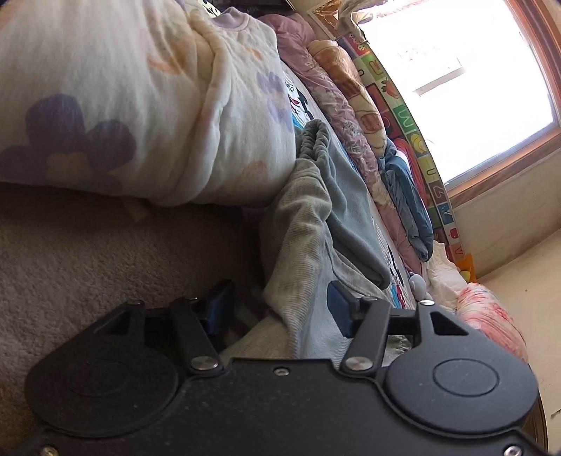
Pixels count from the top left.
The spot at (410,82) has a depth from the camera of 129.3 centimetres.
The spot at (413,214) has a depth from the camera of 113.3 centimetres.
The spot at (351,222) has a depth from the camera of 32.8 centimetres.
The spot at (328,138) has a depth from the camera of 28.0 centimetres.
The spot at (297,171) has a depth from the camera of 18.1 centimetres.
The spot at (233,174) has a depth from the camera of 13.5 centimetres.
